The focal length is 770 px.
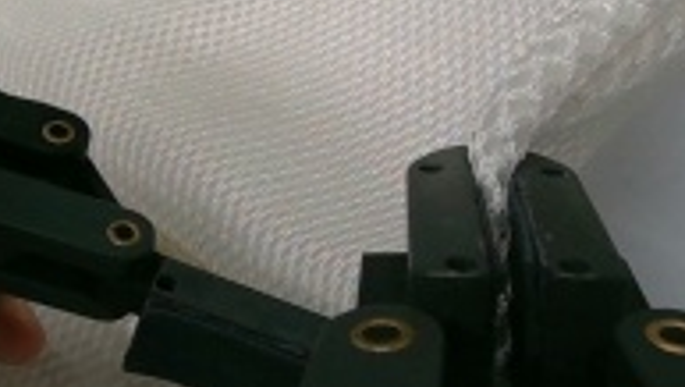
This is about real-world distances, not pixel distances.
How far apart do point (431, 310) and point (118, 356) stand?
0.115 m

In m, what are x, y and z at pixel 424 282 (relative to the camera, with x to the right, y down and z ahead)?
(0.008, 0.009, 0.077)

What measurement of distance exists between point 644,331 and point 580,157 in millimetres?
89

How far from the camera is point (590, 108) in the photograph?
0.421ft

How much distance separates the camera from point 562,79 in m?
0.112

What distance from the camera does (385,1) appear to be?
190 mm

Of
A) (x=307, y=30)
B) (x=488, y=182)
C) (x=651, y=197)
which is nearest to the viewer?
(x=488, y=182)

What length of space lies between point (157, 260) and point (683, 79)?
0.385 feet

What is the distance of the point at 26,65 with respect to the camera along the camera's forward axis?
0.228 metres

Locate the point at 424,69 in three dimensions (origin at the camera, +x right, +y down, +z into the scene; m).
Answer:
(0.020, -0.029, 0.180)

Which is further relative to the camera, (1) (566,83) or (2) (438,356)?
(1) (566,83)

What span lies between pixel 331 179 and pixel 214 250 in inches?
1.18

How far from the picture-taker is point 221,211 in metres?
0.176

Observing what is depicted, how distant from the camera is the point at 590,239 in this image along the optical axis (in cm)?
7.9

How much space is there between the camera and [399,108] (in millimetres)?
178

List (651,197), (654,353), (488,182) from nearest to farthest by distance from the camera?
(654,353)
(488,182)
(651,197)

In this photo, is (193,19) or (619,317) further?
(193,19)

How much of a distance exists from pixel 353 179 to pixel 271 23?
0.054m

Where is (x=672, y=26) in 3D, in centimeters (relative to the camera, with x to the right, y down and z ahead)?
(5.6, -2.8, 12.5)

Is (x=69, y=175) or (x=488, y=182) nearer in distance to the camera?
(x=488, y=182)

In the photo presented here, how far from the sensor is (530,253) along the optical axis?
81 millimetres

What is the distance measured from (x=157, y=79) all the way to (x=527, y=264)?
0.463 feet

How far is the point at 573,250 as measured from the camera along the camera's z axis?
7.7 cm
